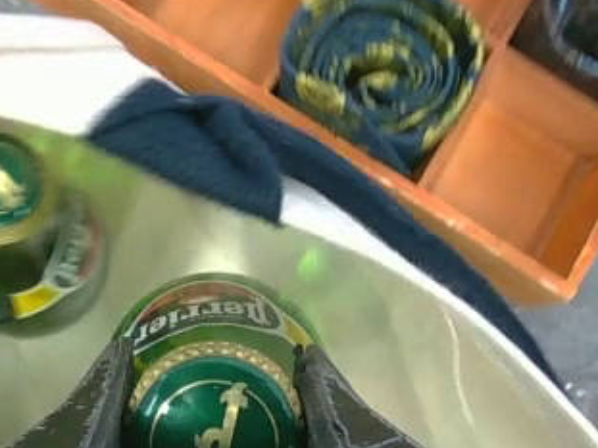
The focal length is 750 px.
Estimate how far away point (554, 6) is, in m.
0.35
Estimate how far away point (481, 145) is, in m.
0.40
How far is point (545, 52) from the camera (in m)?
0.35
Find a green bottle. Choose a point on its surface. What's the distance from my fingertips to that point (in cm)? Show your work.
Where the fingertips would meet: at (219, 368), depth ≈ 14.9 cm
Green bottle: at (214, 433), depth ≈ 9.9 cm
Forward = object depth - fingertip depth = 9.9 - 14.9 = -5.0 cm
Right of the fingertips ≈ 0.0 cm
Down from the fingertips ≈ 0.3 cm
Total distance = √(forward² + right² + down²) = √((-5.0)² + 0.0² + 0.3²) = 5.0 cm
